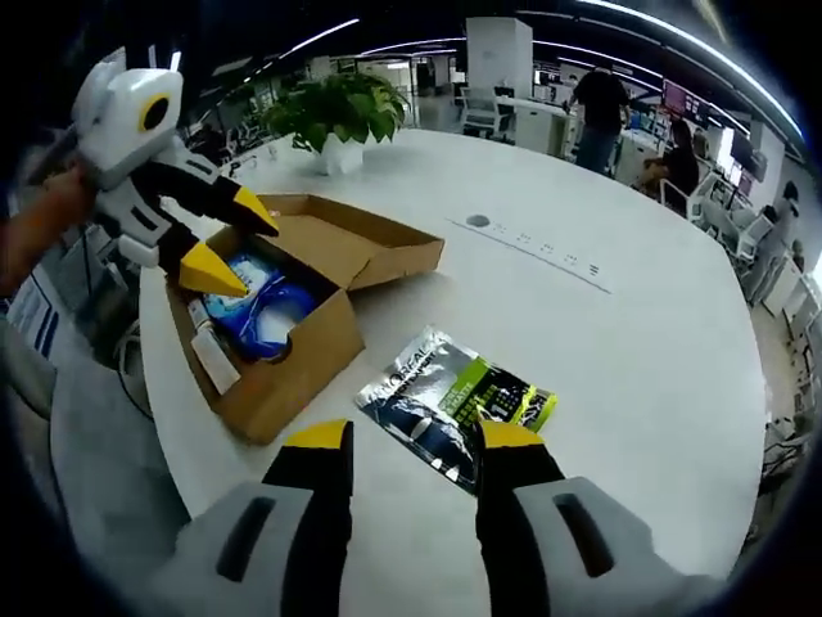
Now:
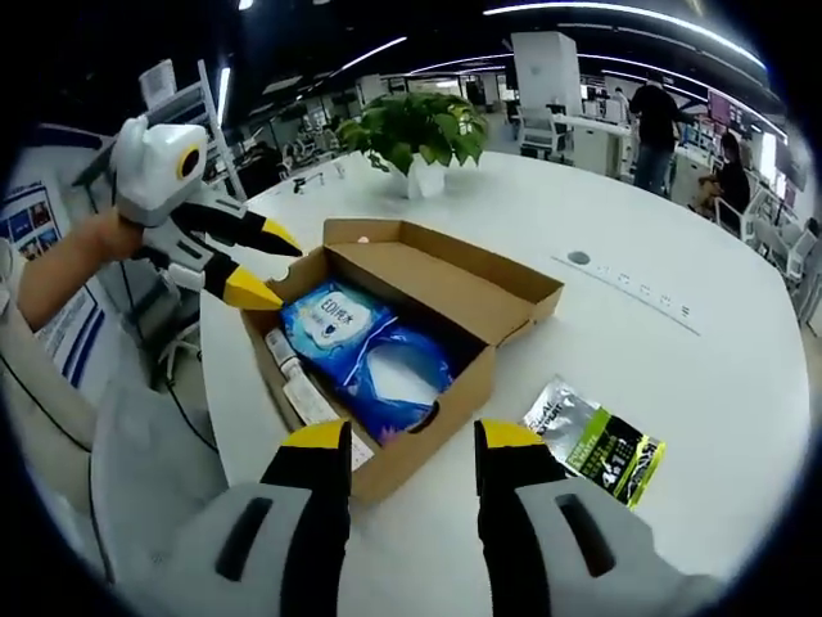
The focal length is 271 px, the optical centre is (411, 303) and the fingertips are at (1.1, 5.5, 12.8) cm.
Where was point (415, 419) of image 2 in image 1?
[276, 353]
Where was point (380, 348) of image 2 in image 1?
[270, 304]
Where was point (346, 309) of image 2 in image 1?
[249, 274]
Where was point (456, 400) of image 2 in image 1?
[313, 337]
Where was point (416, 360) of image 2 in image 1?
[295, 310]
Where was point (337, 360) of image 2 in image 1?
[236, 317]
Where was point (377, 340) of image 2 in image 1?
[266, 296]
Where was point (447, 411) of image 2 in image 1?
[305, 348]
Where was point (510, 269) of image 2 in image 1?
[379, 224]
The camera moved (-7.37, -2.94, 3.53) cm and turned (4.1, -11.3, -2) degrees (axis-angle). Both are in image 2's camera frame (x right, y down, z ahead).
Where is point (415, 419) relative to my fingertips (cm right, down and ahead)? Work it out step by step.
In image 1: (276, 353)
Lens distortion: too large to triangulate
Depth by eye ≈ 20.2 cm
Right of the camera ≈ 0.3 cm
Down from the camera ≈ 9.2 cm
From the fingertips = (right, down, depth) - fingertips = (0.3, 9.2, 20.2) - (1.1, 5.5, 12.8) = (-0.8, 3.7, 7.4) cm
Between the fingers? no
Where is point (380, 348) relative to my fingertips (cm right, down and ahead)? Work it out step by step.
In image 1: (270, 304)
Lens distortion: too large to triangulate
Depth by eye ≈ 26.9 cm
Right of the camera = (x - centre x) * depth / focal length = (380 - 411) * 26.9 / 271 = -3.1 cm
Down from the camera = (y - centre y) * depth / focal length = (348 - 303) * 26.9 / 271 = 4.5 cm
From the fingertips = (right, down, depth) - fingertips = (-3.1, 4.5, 26.9) - (1.1, 5.5, 12.8) = (-4.2, -1.0, 14.1) cm
Between the fingers? no
